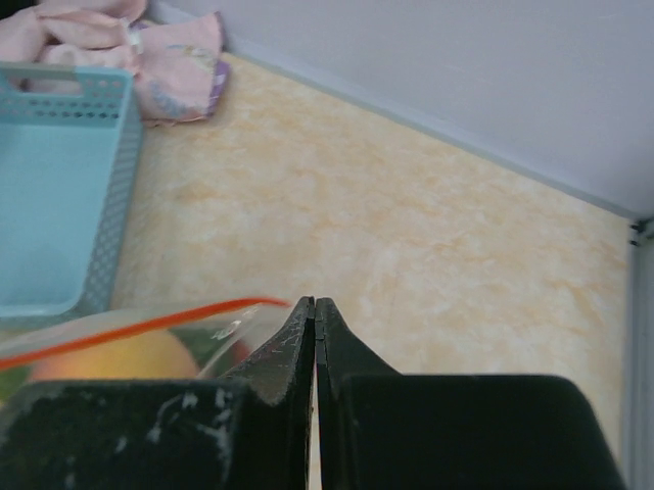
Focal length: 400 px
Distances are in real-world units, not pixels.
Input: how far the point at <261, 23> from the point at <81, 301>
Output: ~48.5 cm.
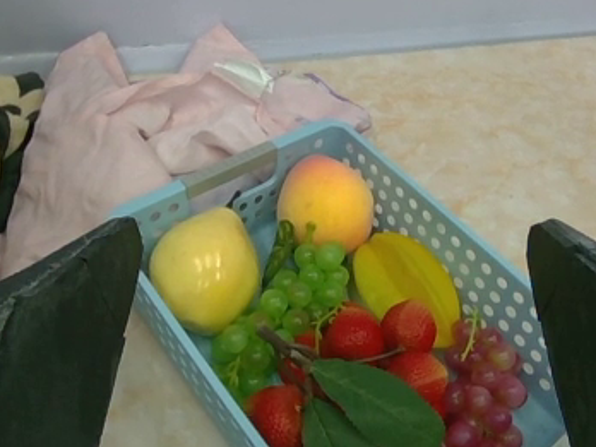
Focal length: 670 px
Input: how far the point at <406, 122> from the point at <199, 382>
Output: ~36.9 cm.
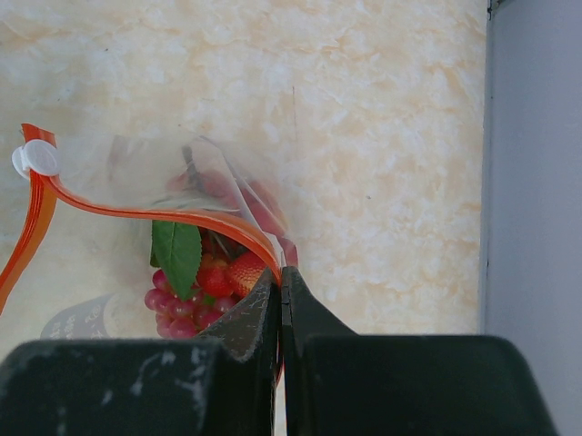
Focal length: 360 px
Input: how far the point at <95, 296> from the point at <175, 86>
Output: ~21.8 cm.
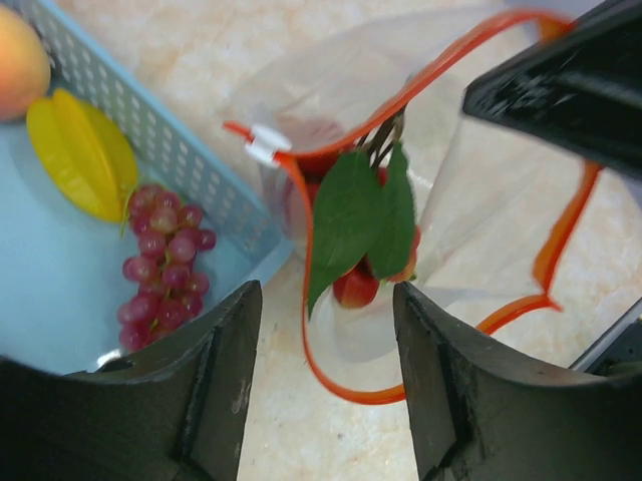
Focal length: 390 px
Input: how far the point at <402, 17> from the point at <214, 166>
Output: ~38.6 cm.
